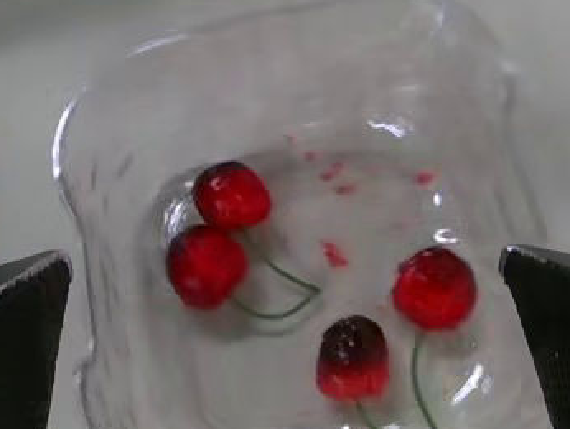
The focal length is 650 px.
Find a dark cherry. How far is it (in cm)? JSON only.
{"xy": [353, 355], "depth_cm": 22.3}
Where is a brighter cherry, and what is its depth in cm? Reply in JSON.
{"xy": [434, 291], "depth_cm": 22.6}
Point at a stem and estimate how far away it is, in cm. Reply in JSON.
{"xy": [364, 414], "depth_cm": 23.4}
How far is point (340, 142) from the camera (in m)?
0.273
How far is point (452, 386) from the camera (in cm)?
23.3
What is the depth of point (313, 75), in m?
0.286
